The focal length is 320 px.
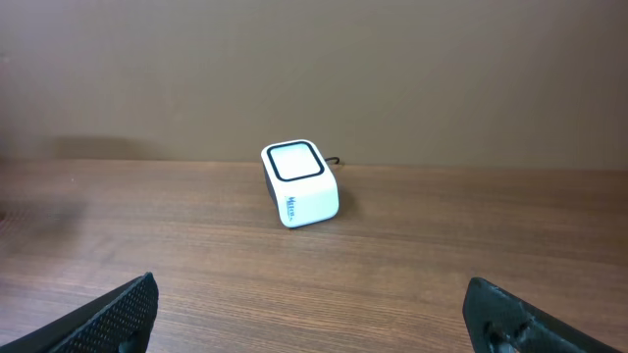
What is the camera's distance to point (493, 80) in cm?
51.7

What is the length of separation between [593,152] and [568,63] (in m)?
0.16

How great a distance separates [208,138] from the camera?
0.69m

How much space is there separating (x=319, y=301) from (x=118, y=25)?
2.104 ft

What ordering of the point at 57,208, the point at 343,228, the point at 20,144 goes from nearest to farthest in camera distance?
the point at 343,228 → the point at 57,208 → the point at 20,144

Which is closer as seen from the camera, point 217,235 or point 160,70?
point 217,235

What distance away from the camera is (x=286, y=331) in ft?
0.99

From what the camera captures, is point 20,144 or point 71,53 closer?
point 71,53

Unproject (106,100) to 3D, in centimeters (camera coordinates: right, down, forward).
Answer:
(-45.5, -16.8, 70.3)

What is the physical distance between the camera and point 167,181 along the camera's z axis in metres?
0.63

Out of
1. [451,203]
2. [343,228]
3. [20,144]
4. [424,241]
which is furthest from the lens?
[20,144]

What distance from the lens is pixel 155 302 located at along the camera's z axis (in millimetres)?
95

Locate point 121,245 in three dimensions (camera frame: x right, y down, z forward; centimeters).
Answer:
(-26.7, 9.8, 44.6)

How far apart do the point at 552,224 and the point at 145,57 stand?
753 millimetres

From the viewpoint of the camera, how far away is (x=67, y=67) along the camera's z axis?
2.253 feet

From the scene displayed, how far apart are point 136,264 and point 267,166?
0.21 m

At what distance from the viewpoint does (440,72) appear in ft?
1.74

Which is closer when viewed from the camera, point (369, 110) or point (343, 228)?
point (343, 228)

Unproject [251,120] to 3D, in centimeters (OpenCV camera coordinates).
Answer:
(-12.0, -11.3, 64.6)

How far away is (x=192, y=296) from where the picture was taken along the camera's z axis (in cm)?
34.9

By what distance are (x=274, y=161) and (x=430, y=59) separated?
308mm

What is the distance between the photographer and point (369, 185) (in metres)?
0.56
